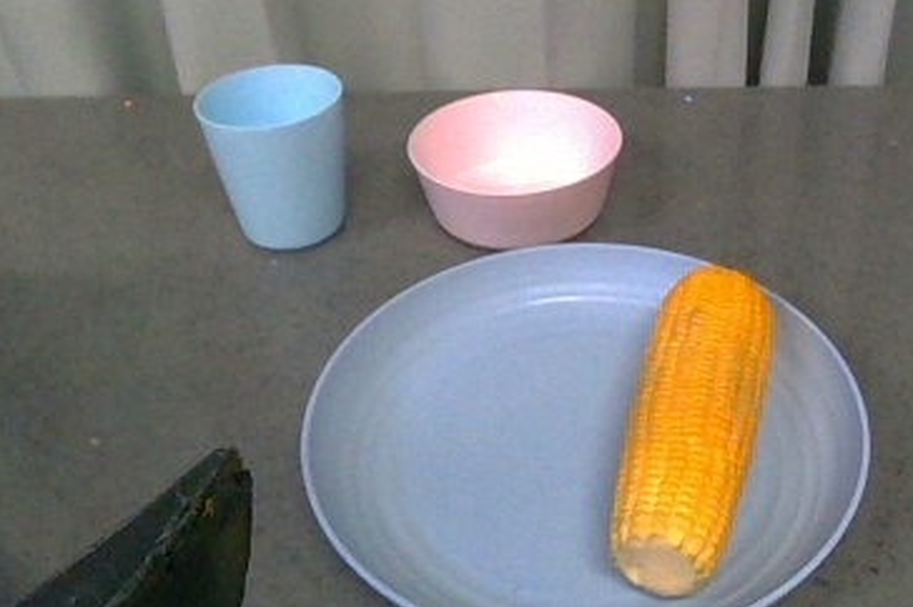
[request] If I crop the image to keep only what lies right of the gripper, will the ribbed yellow-orange corn still be in the crop?
[reply] yes
[request] Which answer, right or left, is the true side of the gripper where the ribbed yellow-orange corn sits in the camera view?
[reply] right
